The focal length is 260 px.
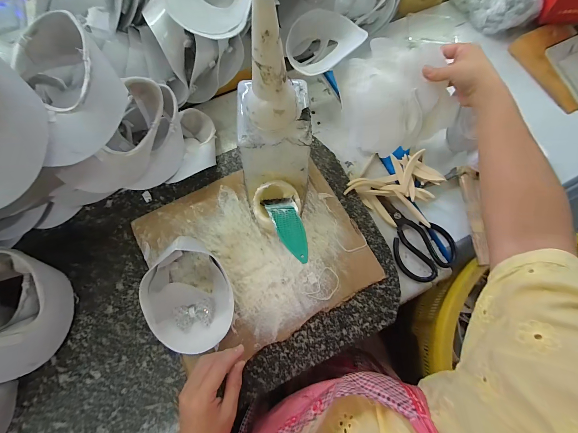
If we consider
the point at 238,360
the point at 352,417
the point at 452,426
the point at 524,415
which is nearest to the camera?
the point at 524,415

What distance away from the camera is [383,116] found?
45.0 centimetres

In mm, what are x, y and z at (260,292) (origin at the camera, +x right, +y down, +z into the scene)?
(-43, 118, 403)

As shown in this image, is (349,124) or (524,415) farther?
(349,124)

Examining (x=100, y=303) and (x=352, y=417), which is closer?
(x=352, y=417)

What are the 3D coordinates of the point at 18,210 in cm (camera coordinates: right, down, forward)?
(-40.9, -0.9, 39.4)

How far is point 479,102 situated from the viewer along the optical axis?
0.348 metres

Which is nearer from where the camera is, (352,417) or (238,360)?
(352,417)

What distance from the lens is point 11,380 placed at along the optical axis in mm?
342

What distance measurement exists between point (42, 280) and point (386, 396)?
1.464 ft

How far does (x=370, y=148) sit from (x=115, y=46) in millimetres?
460

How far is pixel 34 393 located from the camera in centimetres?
37.2

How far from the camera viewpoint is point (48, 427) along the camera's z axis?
35.8 centimetres

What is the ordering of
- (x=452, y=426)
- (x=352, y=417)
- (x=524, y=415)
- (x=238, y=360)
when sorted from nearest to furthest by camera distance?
1. (x=524, y=415)
2. (x=452, y=426)
3. (x=352, y=417)
4. (x=238, y=360)

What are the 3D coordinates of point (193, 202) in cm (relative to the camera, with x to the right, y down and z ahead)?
(-16.2, -2.4, 44.3)

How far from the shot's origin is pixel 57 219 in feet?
1.428

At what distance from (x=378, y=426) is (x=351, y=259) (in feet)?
0.738

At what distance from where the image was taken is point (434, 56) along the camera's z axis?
38.9 cm

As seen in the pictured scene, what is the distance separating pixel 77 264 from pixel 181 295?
0.189 metres

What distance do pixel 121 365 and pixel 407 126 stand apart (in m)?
0.582

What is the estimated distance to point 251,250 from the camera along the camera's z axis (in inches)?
16.61

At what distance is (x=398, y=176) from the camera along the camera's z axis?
0.462 m

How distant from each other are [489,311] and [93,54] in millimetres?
502
